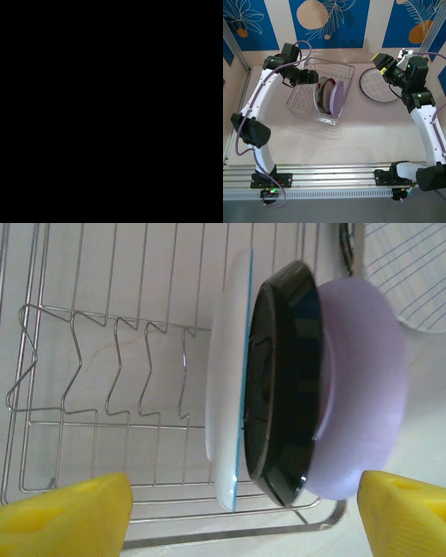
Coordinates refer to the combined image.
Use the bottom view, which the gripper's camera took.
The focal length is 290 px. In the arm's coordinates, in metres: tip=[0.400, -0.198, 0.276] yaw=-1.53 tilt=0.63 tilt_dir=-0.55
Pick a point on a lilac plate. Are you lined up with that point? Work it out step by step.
Lilac plate: at (362, 393)
Spot straight below the gripper: (160, 423)
Gap right in the image ≈ 0.107 m
Gap up in the image ≈ 0.030 m
Image right, in the arm's axes = (cos(yaw), sin(yaw)) = (cos(-1.53), sin(-1.53)) = (0.041, -0.999)
Image up, in the arm's axes = (-sin(yaw), cos(yaw)) = (0.999, 0.041)
Move = gap right × image right + gap up × image up = 0.107 × (0.041, -0.999) + 0.030 × (0.999, 0.041) = (0.034, -0.106) m
Goal = tip + move = (0.400, -0.198) + (0.034, -0.106) = (0.434, -0.304) m
Distance to move = √(0.034² + (-0.106)²) = 0.111 m
Lined up (within 0.02 m)? 0.111 ≥ 0.02, so no
